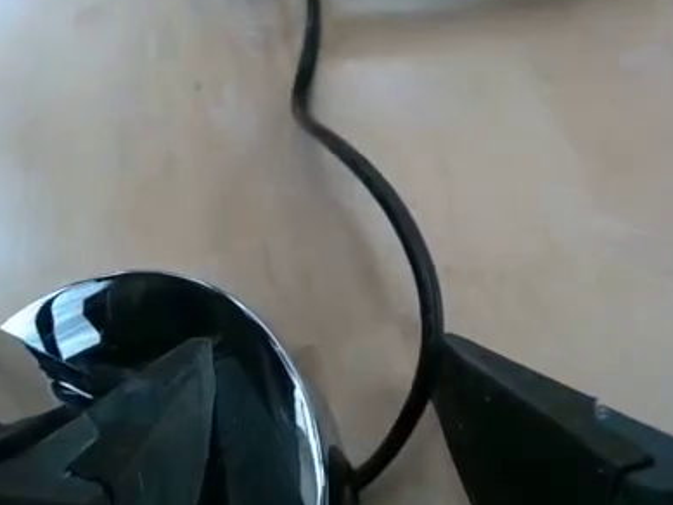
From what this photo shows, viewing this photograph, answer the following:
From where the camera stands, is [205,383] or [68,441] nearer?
[68,441]

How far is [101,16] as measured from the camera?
21.1cm

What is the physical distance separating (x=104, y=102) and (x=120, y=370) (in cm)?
10.2

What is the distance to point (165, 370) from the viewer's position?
0.085 metres

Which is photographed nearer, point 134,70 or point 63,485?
point 63,485

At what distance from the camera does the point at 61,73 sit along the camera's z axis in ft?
0.650

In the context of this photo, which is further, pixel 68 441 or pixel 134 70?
pixel 134 70

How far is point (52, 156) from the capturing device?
0.575 feet

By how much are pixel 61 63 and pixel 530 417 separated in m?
0.200

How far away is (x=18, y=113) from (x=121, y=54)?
4.3 cm

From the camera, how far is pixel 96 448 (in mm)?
61

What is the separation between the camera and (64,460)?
58 millimetres

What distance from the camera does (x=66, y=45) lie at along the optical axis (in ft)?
0.678

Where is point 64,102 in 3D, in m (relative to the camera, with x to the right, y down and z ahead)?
(-0.094, -0.052, 0.188)

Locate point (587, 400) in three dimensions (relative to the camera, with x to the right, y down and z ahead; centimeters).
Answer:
(3.4, 2.0, 8.1)

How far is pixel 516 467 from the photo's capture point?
80 mm
